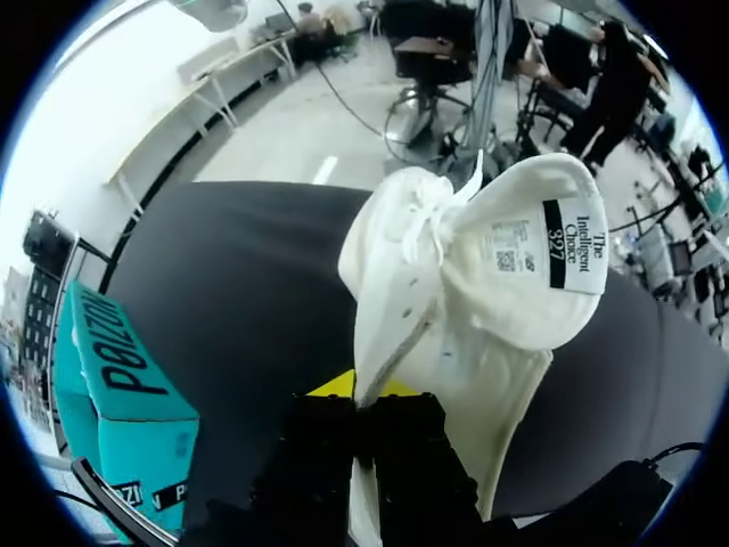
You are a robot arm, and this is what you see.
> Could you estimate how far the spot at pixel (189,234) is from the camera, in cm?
35.3 cm.
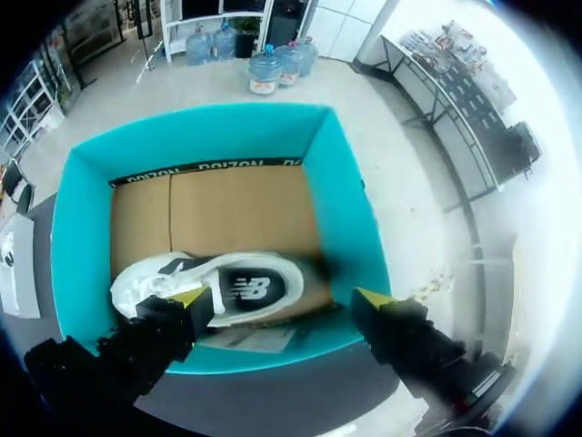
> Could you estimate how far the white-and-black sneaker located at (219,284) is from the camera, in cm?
19.8 cm.
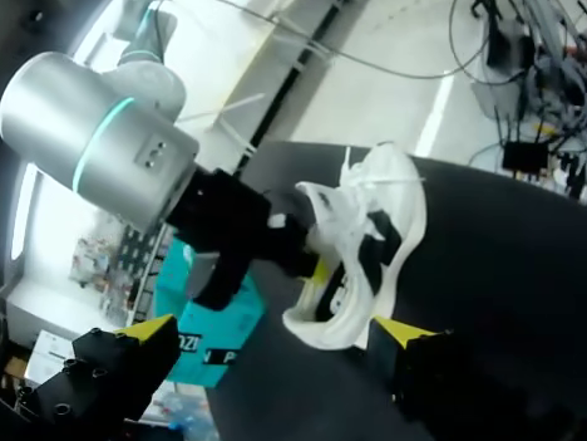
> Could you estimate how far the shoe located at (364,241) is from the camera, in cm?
30.3 cm.
